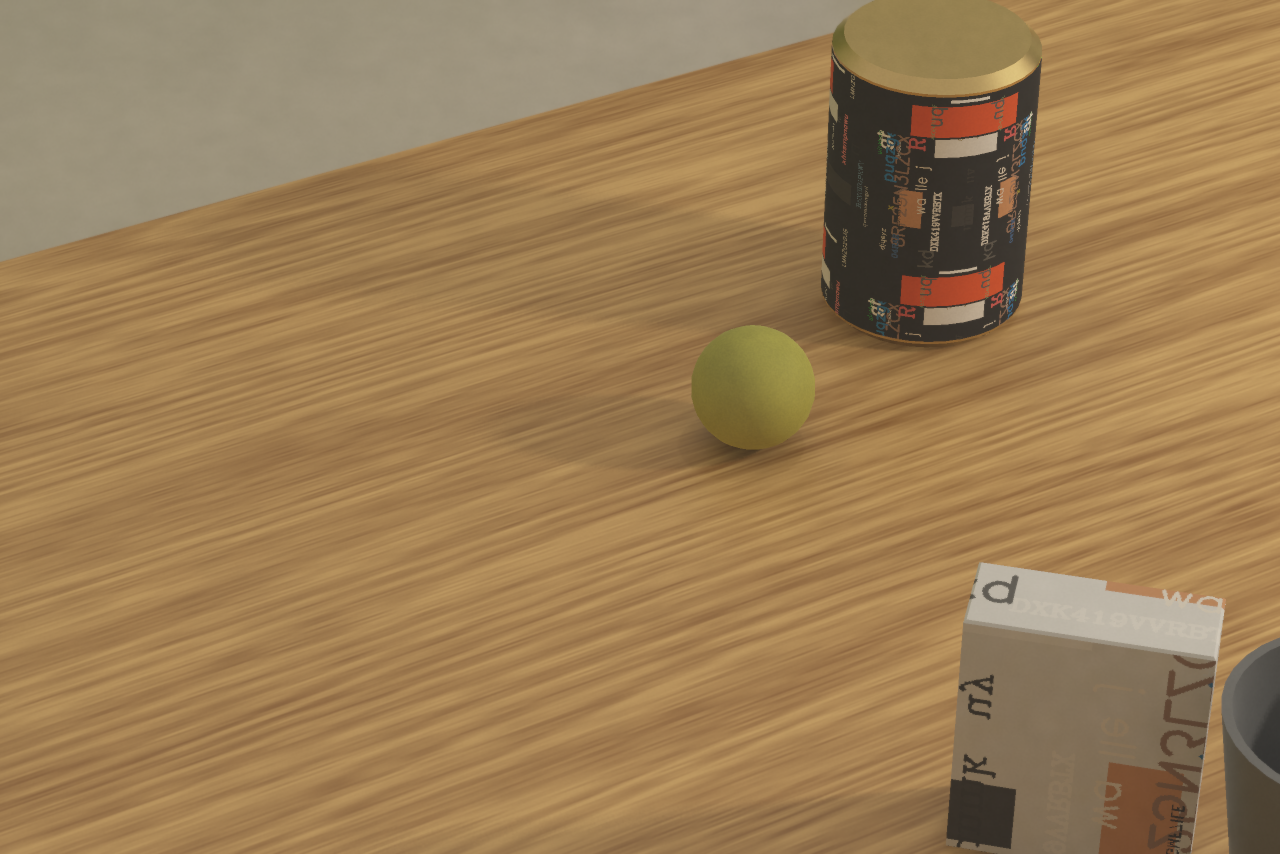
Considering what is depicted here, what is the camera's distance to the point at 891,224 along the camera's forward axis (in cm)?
118.3

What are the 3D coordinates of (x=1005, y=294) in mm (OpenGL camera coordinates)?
(132, 48, -1210)

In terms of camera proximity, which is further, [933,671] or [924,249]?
[924,249]

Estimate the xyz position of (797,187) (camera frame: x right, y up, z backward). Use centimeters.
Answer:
(6.1, 9.3, -130.6)

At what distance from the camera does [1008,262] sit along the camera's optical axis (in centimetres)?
120.3

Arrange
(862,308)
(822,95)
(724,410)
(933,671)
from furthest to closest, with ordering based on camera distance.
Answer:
(822,95) → (862,308) → (724,410) → (933,671)

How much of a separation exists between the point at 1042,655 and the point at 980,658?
0.018 m

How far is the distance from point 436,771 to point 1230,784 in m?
0.245

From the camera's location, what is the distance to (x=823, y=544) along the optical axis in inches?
43.83

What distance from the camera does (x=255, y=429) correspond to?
3.827 feet

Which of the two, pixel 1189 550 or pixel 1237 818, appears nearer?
pixel 1237 818

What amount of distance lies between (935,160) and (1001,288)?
6.6 cm

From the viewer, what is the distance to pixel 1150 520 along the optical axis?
1.126m

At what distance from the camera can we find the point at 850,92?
1168mm

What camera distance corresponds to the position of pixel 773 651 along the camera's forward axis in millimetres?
1066

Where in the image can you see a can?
(929, 169)

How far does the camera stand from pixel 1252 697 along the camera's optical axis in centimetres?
93.7

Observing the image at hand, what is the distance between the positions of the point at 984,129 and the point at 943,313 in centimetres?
7.5
